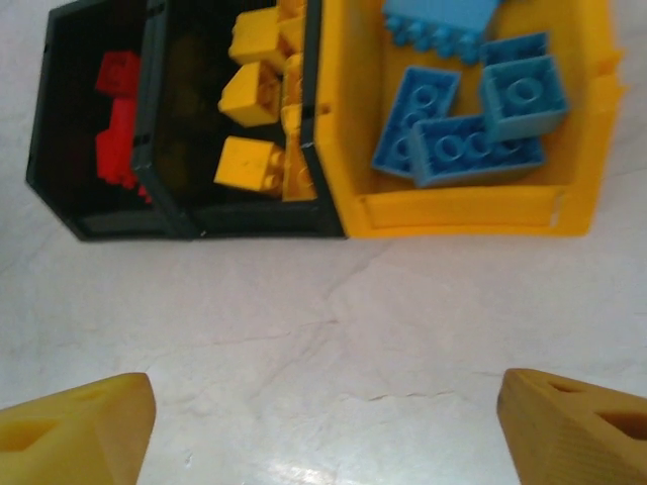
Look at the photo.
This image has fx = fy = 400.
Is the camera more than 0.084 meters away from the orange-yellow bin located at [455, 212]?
yes
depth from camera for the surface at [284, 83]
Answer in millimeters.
Close to 270 millimeters.
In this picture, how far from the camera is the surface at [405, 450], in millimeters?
Around 232 millimeters.
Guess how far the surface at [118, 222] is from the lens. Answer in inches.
About 11.9 inches.
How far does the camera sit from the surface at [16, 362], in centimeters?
Somewhere near 39.9 centimeters.
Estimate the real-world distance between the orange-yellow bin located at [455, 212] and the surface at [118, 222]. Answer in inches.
roughly 9.6 inches
